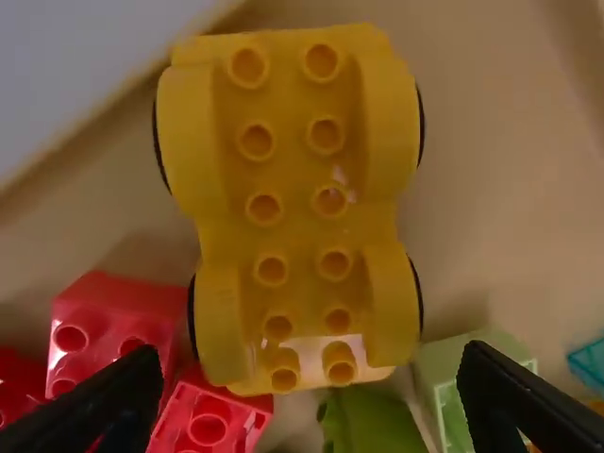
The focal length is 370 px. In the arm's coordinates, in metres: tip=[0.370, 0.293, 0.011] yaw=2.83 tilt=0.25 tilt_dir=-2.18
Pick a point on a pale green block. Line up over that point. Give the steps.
Pale green block: pixel (442, 360)
Spot straight below the gripper: (310, 355)
Gap right in the picture ~ 0.044 m
Gap up in the picture ~ -0.014 m
Picture right, in the arm's axes = (cos(yaw), sin(yaw)) = (cos(2.83), sin(2.83)) = (-0.952, 0.307)
Picture up, in the arm's axes = (-sin(yaw), cos(yaw)) = (-0.307, -0.952)
Move = gap right * picture right + gap up * picture up = 0.044 * (-0.952, 0.307) + (-0.014) * (-0.307, -0.952) = (-0.038, 0.027) m
New position = tip + move = (0.370, 0.293) + (-0.038, 0.027) = (0.332, 0.320) m
Length of the move = sqrt((-0.038)**2 + 0.027**2) = 0.047 m
Lined up before the move (within 0.02 m)? 0.047 >= 0.02, so no
